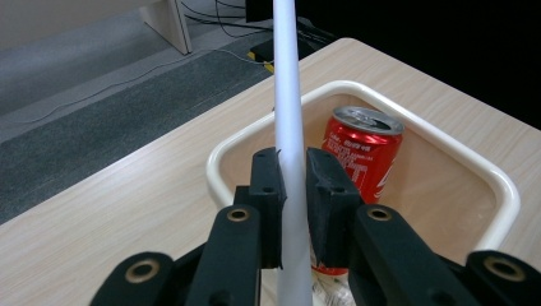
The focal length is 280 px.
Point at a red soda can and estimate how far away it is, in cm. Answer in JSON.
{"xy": [363, 131], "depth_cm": 19.2}
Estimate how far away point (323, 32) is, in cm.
157.5
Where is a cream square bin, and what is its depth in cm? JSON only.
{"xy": [452, 193], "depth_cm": 21.6}
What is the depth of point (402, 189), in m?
0.26
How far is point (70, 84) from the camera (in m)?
1.50
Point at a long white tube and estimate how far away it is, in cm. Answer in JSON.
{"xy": [295, 274], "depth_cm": 8.4}
